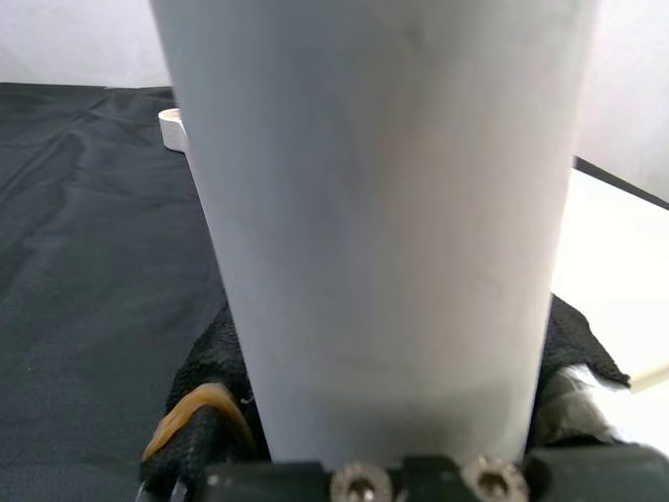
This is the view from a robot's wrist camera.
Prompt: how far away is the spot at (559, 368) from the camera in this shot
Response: 6.3 centimeters

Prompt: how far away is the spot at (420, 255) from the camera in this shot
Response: 5.1 centimeters

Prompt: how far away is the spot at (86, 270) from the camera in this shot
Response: 26.8 centimeters

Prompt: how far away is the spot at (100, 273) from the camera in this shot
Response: 26.7 centimeters

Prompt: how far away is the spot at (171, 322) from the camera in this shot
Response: 23.6 centimeters

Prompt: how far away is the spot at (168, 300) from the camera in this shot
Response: 25.1 centimeters

